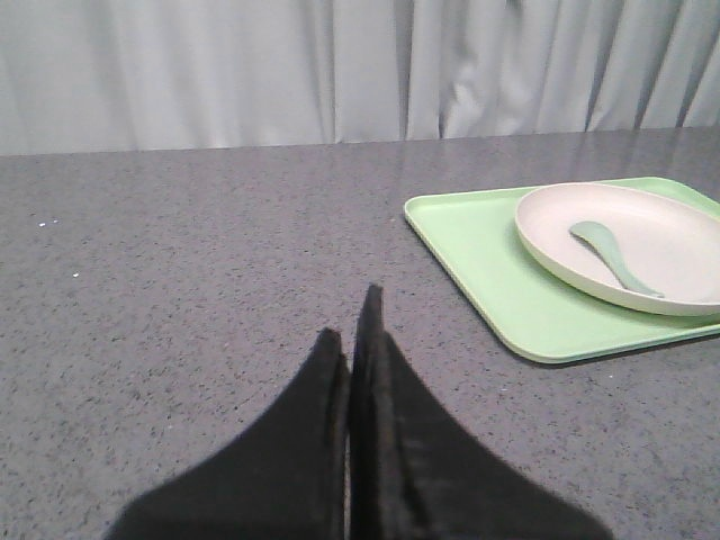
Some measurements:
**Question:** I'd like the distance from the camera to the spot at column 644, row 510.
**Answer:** Approximately 31.6 cm.

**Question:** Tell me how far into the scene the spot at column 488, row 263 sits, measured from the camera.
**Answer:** Approximately 52.7 cm.

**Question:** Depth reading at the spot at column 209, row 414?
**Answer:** Approximately 35.5 cm.

